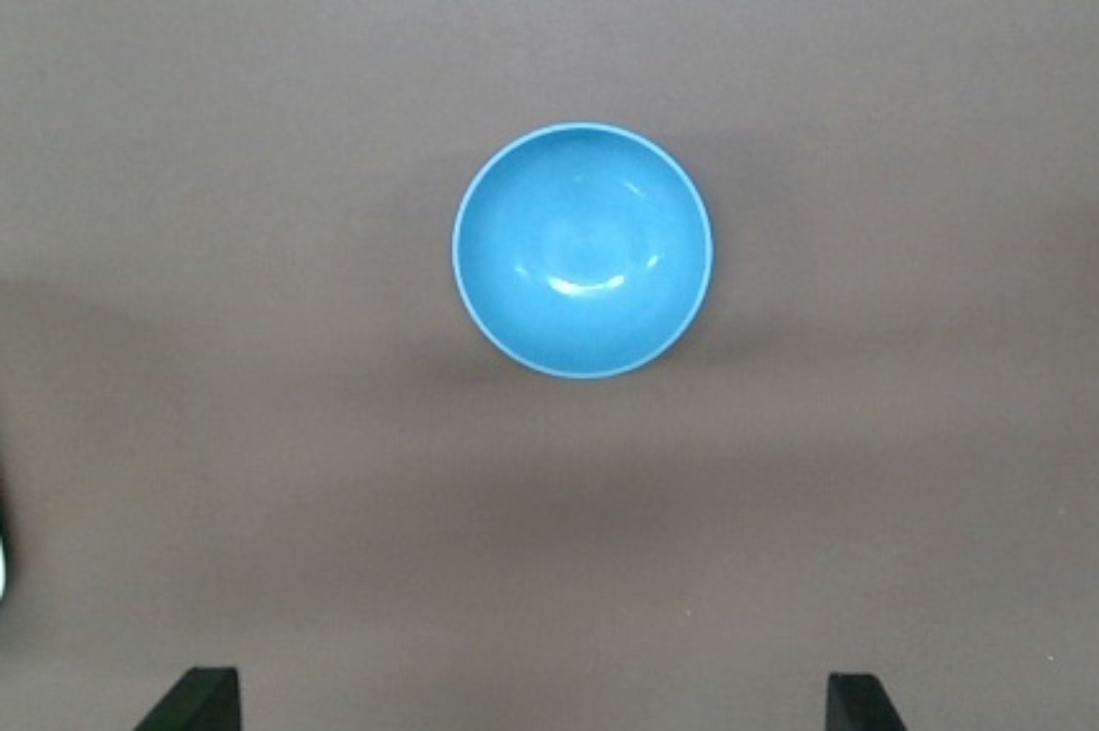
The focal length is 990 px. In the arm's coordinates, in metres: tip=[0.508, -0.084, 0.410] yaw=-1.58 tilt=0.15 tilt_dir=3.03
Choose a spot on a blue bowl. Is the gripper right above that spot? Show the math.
Blue bowl: pixel (584, 233)
Going straight down, the gripper lands at: (593, 265)
Error right in the picture ≈ -0.005 m
Error up in the picture ≈ 0.018 m
Picture right, in the arm's axes = (cos(yaw), sin(yaw)) = (cos(-1.58), sin(-1.58)) = (-0.009, -1.000)
Picture up, in the arm's axes = (-sin(yaw), cos(yaw)) = (1.000, -0.009)
Move = error right * picture right + error up * picture up = -0.005 * (-0.009, -1.000) + 0.018 * (1.000, -0.009) = (0.018, 0.005) m
Target = tip + move = (0.508, -0.084) + (0.018, 0.005) = (0.526, -0.079) m
Length of the move = sqrt(0.018^2 + 0.005^2) = 0.019 m
Lined up (within 0.02 m)? 0.019 < 0.02, so yes
